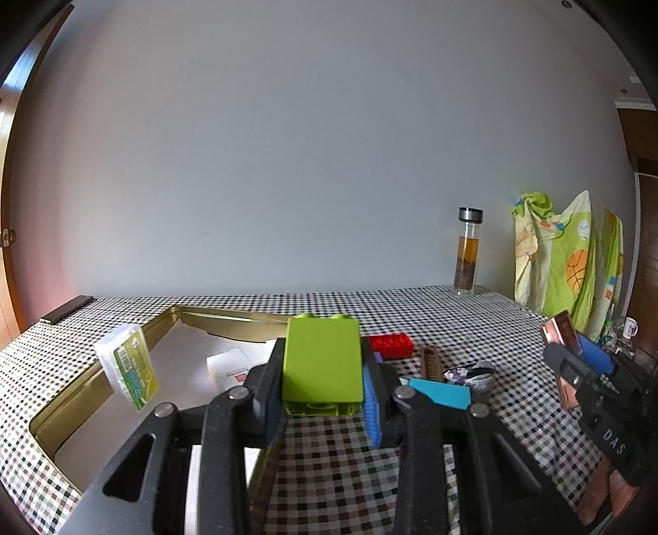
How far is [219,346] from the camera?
1.014ft

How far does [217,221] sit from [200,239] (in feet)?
0.178

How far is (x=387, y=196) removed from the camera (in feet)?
1.740

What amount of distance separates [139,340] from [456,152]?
2.407 ft

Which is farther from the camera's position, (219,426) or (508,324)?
(508,324)

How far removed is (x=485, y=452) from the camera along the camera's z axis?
0.045 metres

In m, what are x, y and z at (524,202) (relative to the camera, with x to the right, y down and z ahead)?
(0.640, -0.248, 0.575)

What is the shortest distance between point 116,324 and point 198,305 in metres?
0.178

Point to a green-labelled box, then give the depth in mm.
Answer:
(128, 371), 163 mm

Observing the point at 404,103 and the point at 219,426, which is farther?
the point at 404,103

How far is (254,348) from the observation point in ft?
1.026

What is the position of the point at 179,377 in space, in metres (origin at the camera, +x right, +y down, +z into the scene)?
(-0.161, 0.108, 0.235)

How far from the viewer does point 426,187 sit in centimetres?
53.8

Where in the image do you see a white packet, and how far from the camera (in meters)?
(230,366), 0.231 meters

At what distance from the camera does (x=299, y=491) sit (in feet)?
0.436

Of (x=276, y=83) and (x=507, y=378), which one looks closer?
(x=507, y=378)

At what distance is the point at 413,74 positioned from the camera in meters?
0.446

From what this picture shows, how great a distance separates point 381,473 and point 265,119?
0.592 metres

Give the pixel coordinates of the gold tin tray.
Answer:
[103, 379]

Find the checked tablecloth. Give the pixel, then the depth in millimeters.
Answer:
(473, 325), 395 millimeters

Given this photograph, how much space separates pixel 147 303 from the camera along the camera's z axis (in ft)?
1.465

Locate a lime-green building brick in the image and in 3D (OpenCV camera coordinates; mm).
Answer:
(323, 362), at (1, 32, 95)
